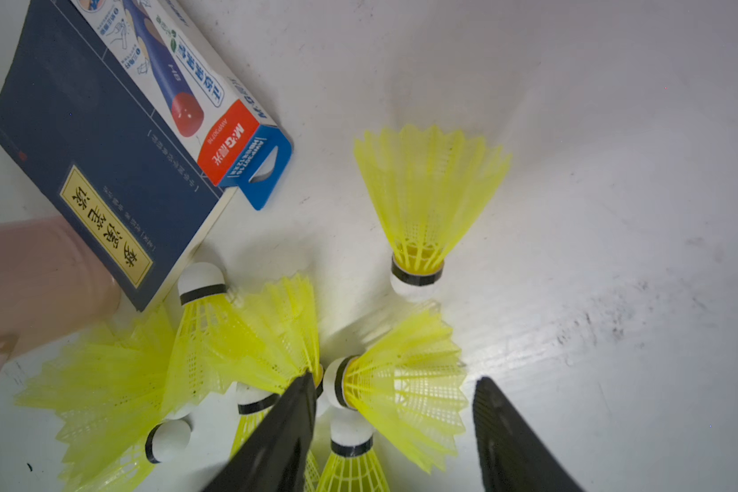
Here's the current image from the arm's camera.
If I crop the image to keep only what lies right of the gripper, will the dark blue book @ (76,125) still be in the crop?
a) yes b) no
b
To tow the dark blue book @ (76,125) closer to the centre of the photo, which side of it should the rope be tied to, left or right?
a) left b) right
b
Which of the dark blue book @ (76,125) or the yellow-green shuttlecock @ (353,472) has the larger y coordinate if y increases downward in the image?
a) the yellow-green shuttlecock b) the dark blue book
a
